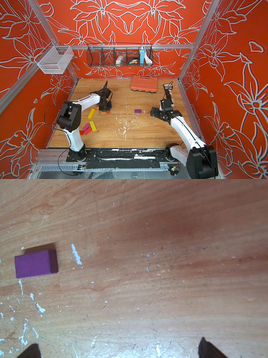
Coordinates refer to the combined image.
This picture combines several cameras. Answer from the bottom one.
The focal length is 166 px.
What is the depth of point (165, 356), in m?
0.174
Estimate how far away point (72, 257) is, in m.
0.214
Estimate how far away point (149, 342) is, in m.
0.179
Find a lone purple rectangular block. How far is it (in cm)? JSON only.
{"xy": [36, 264], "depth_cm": 21.5}
